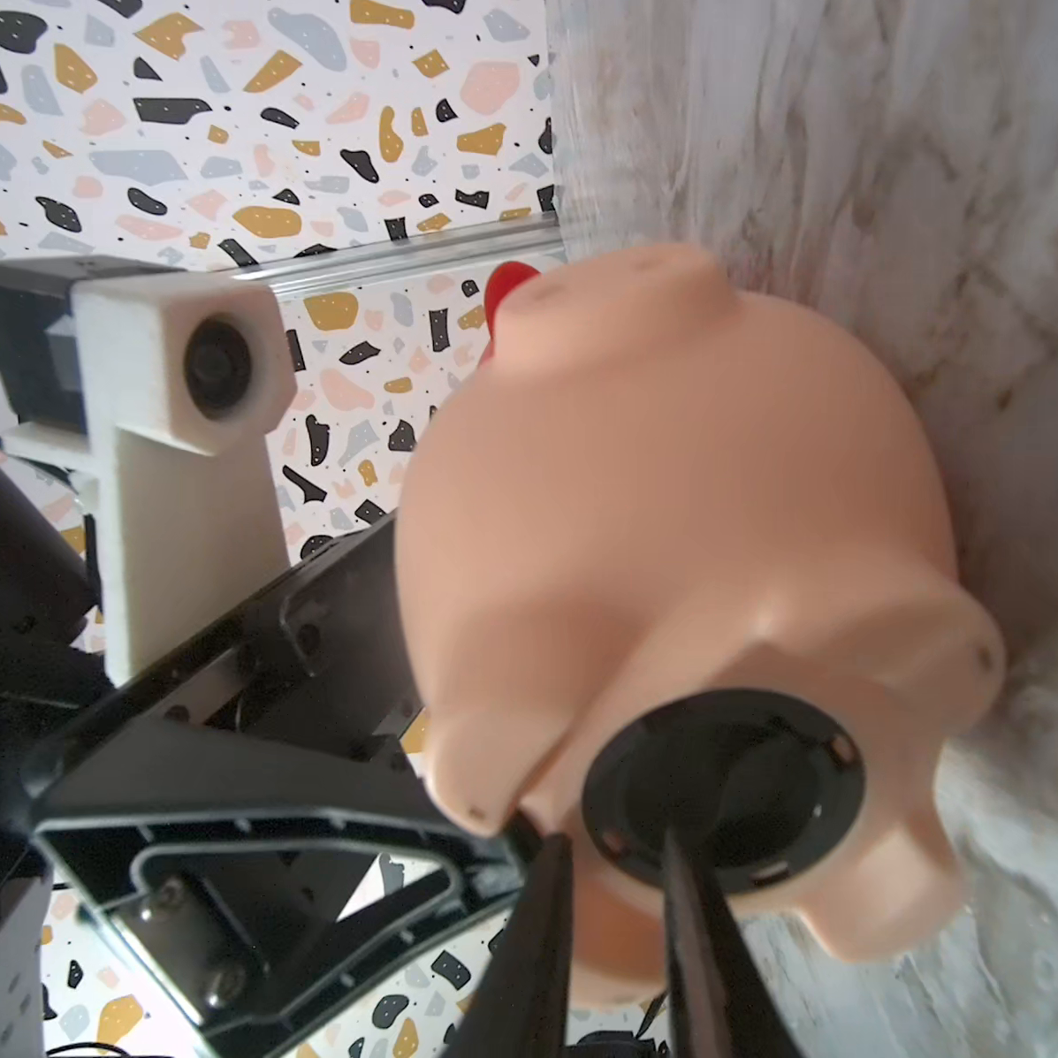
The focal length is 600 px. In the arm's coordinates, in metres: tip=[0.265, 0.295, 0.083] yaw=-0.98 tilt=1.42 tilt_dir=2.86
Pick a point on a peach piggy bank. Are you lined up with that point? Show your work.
Peach piggy bank: at (662, 475)
Where the gripper would land, going straight down: (766, 830)
Gap right in the image ≈ -0.043 m
Gap up in the image ≈ 0.038 m
Image right, in the arm's axes = (cos(yaw), sin(yaw)) = (cos(-0.98), sin(-0.98)) = (0.557, -0.830)
Image up, in the arm's axes = (-sin(yaw), cos(yaw)) = (0.830, 0.557)
Move = gap right × image right + gap up × image up = -0.043 × (0.557, -0.830) + 0.038 × (0.830, 0.557) = (0.008, 0.057) m
New position = tip + move = (0.265, 0.295) + (0.008, 0.057) = (0.273, 0.352) m
Length of the move = √(0.008² + 0.057²) = 0.058 m
Lined up (within 0.02 m)? 0.058 ≥ 0.02, so no
